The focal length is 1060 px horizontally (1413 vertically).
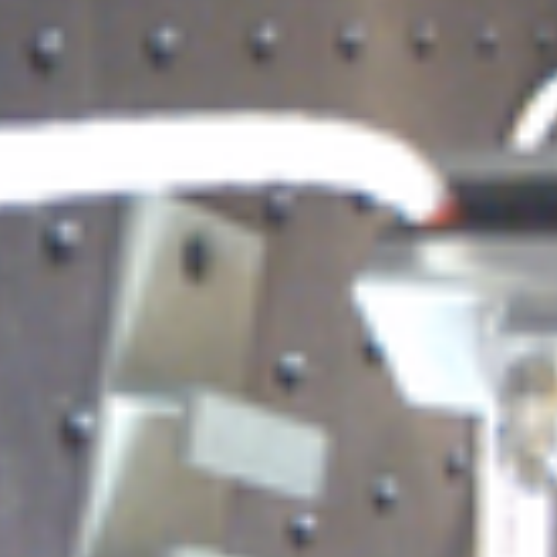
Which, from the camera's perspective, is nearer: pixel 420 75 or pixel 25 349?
pixel 25 349

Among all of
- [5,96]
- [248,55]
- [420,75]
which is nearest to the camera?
[5,96]

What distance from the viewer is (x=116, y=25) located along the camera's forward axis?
18.0cm

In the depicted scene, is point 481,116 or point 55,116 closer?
point 55,116

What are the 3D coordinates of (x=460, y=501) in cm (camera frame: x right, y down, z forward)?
(4.2, 3.8, 23.9)

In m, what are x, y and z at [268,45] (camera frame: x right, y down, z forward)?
(-0.002, -0.034, 0.203)

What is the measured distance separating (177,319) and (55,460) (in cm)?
2.9

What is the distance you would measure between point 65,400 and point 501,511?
115mm

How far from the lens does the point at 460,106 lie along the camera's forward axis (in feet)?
0.788

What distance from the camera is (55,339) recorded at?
17.2 cm

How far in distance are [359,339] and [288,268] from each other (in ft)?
0.073

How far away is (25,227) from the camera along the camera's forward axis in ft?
0.551

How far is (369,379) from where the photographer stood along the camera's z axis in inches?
8.65

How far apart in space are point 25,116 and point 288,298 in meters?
0.061

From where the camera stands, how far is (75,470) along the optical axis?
6.85 inches

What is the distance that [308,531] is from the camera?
208mm

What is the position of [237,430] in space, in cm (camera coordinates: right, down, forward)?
(-0.6, 1.8, 16.7)

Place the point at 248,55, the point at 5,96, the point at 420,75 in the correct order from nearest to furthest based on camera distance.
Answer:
the point at 5,96 < the point at 248,55 < the point at 420,75

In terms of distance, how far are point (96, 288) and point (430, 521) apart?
9.3 centimetres

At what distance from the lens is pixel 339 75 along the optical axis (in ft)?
0.705

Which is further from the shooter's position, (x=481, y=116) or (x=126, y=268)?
(x=481, y=116)

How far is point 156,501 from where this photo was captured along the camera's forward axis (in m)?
0.182

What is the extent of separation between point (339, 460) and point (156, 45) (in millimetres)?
73
